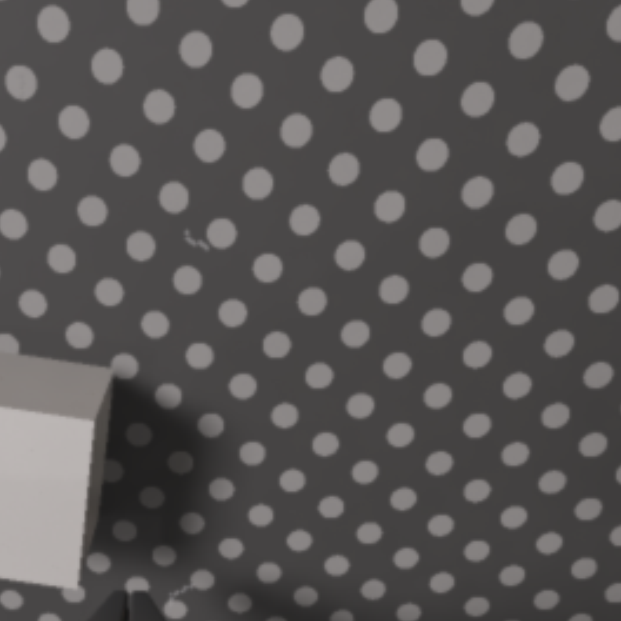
- Which one's nearer, the spot at <408, 481> or the spot at <276, 36>?
[A] the spot at <408, 481>
[B] the spot at <276, 36>
- B
- How far away does the spot at <69, 243> sit from the point where this was shot?
[A] 3.5 cm
[B] 6.9 cm
[C] 13.7 cm
- C
- How far away does the spot at <95, 250> sit from the point where this was shot?
[A] 13.8 cm
[B] 4.1 cm
[C] 6.1 cm
[D] 9.2 cm
- A
- Calculate the distance from the spot at <462, 76> to the spot at <408, 481>.
[A] 21.6 cm
[B] 7.6 cm
[C] 12.8 cm
- B
- What distance is the spot at <462, 76> from the camera at?
[A] 7.8 cm
[B] 42.9 cm
[C] 13.8 cm
[D] 24.3 cm
- C
